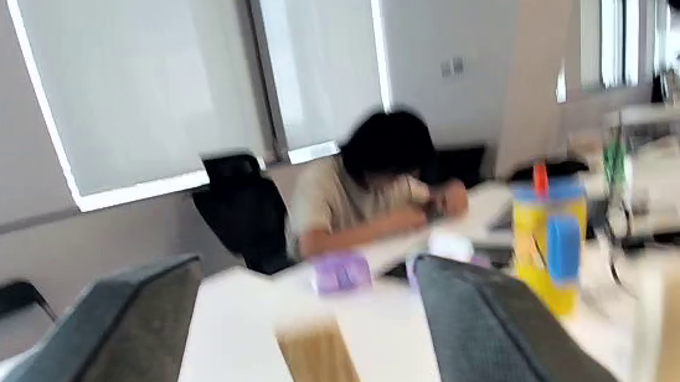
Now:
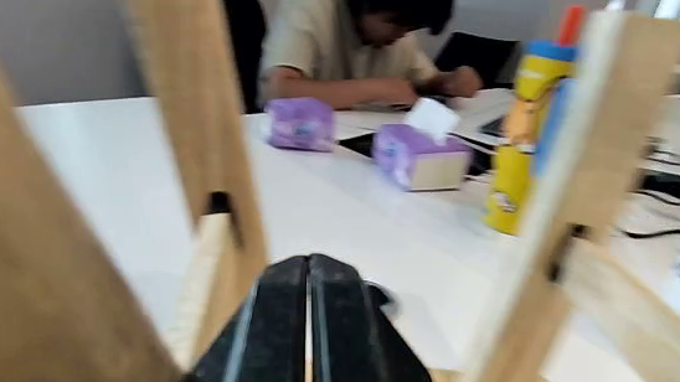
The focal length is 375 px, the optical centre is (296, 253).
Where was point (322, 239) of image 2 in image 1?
[406, 380]
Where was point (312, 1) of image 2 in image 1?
[322, 179]
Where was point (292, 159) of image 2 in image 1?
[347, 308]
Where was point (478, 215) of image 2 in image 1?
hidden
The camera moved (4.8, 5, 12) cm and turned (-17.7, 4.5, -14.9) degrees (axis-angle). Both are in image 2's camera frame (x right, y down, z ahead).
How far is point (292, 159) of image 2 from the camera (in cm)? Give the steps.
Match in image 1: (347, 308)
Lens distortion: small
Corrected for the turn = (347, 308) rotated by (17.7, -4.5, 14.9) degrees = (317, 200)
Parallax in y = 200 - 159 = 41 px
Pixels from centre = 200 - 253 = -53 px
Depth = (focal length · move down - pixels from centre · move ahead) / parallax = (375 · 5 - (-53) · 12) / 41 = (1875 - (-636)) / 41 = 2511 / 41 = 61.2 cm
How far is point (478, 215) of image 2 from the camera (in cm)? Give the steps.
Match in image 1: hidden, so can't triangulate
Estimated depth ≈ 50.5 cm
